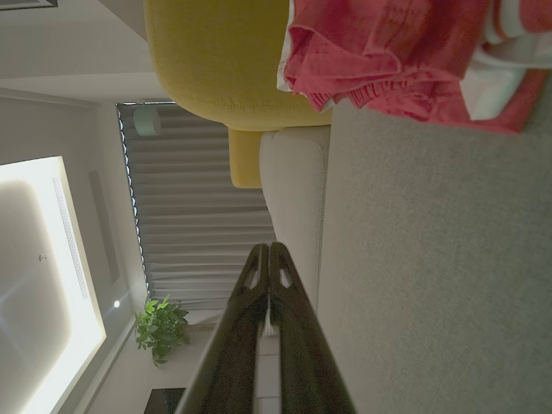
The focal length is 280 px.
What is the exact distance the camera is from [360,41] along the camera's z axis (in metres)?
0.13

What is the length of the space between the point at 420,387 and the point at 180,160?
396.2 centimetres

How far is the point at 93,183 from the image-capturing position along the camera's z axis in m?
3.50

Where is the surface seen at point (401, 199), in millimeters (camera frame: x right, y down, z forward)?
(92, -5, 211)

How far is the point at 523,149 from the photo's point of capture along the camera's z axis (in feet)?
0.41

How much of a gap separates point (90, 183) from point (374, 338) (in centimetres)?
398.2

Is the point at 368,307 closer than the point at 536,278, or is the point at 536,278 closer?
the point at 536,278

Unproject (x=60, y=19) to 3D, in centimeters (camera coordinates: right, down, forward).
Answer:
(-119.2, -104.0, 155.5)

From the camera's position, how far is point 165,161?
3.81 m

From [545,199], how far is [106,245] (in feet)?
14.43

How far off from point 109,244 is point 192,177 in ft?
4.86

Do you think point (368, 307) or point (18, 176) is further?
point (18, 176)

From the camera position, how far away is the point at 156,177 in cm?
385.0

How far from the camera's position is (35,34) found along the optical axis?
1.61 m

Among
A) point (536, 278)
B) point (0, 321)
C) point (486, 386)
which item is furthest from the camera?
point (0, 321)

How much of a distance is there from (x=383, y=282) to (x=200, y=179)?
3861mm

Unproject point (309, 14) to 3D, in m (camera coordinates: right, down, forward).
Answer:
(0.016, -0.095, 0.146)

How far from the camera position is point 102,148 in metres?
3.67

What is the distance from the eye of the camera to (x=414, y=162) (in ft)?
0.64

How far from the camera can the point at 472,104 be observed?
0.441ft

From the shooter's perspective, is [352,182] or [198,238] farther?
[198,238]

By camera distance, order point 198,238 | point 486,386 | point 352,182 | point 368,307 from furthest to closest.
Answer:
point 198,238 > point 352,182 > point 368,307 > point 486,386

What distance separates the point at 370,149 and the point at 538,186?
0.15m
